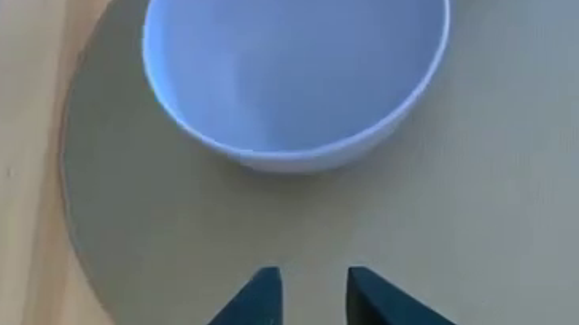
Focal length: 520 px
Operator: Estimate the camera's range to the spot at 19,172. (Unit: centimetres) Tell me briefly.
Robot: About 33.5 cm from the camera.
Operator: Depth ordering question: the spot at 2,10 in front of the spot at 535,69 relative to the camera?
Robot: No
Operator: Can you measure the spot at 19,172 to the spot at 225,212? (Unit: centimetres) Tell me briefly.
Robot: Best guess: 14.5 cm.
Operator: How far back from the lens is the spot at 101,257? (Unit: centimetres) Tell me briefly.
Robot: That's 30.2 cm.
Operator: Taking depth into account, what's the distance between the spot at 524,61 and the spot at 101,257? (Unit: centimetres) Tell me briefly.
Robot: Close to 27.4 cm.
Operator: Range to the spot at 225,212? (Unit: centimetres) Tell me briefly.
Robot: Looks like 30.1 cm.
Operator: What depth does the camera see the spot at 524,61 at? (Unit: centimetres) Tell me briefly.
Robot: Estimated at 31.0 cm.
